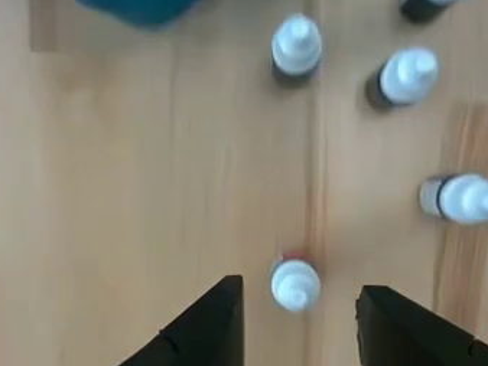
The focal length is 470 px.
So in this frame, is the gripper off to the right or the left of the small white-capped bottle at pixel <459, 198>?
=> Left
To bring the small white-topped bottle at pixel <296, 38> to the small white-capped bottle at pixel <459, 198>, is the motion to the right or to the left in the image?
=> Right
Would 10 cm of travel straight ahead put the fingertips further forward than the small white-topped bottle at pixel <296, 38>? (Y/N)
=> Y
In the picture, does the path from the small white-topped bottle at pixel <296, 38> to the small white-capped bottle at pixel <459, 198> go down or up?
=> Down
